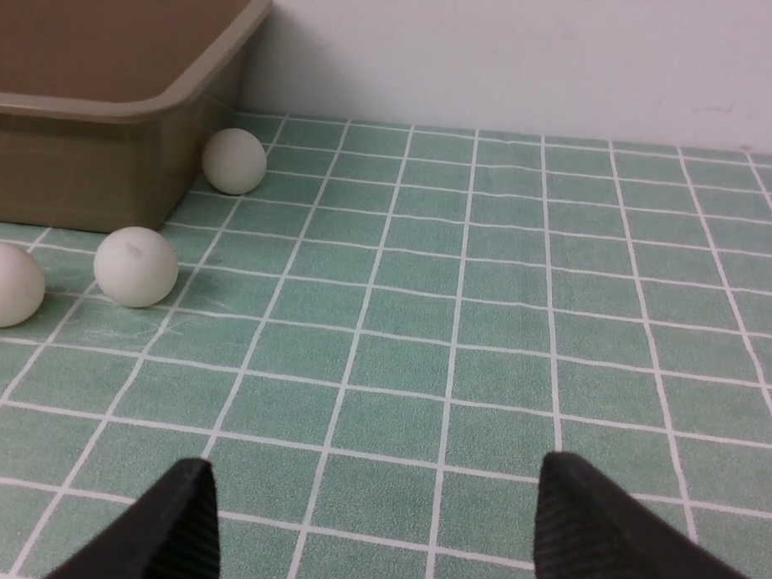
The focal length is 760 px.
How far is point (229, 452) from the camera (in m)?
0.303
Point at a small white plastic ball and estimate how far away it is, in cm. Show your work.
Pixel: (135, 262)
Endpoints: (94, 266), (177, 266)
Size in pixels = 177 - 94 = 83 px
Actual size ~ 3.9 cm
Depth = focal length * actual size / size in pixels = 760 * 3.9 / 83 = 35.7 cm
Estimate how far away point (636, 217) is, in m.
0.459
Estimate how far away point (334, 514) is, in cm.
28.0
